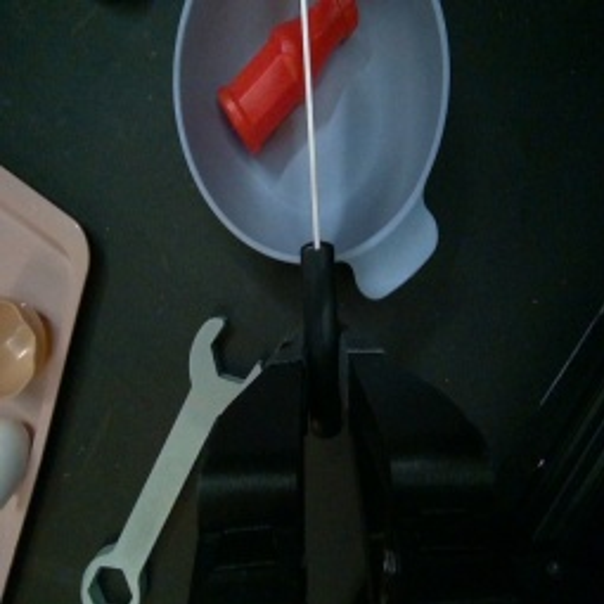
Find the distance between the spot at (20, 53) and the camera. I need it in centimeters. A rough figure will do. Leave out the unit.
19
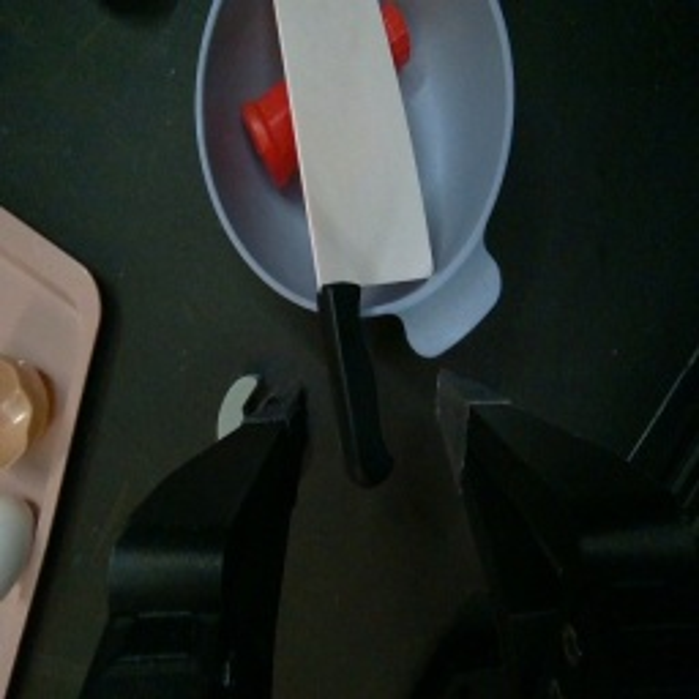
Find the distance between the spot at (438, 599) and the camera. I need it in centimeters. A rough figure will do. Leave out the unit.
21
